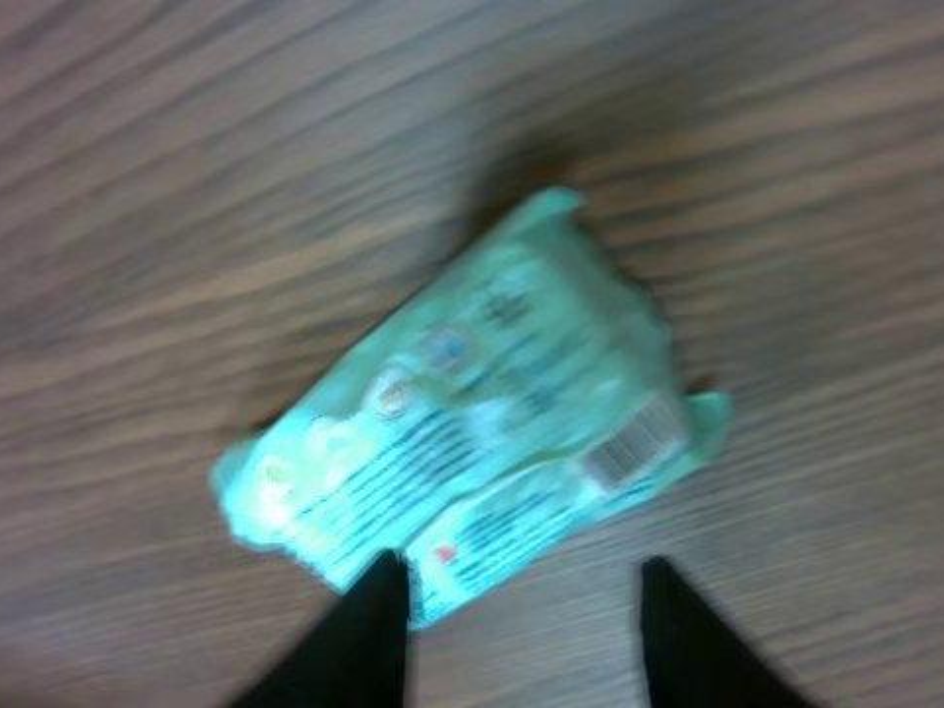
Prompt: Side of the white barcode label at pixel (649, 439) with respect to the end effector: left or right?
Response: right

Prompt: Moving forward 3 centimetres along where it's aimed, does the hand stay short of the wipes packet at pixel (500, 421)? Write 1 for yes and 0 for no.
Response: 1

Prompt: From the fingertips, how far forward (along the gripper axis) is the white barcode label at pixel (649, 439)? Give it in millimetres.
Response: approximately 52 millimetres

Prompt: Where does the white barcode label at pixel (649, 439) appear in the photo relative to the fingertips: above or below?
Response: above

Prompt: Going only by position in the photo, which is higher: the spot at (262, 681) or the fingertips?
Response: the fingertips

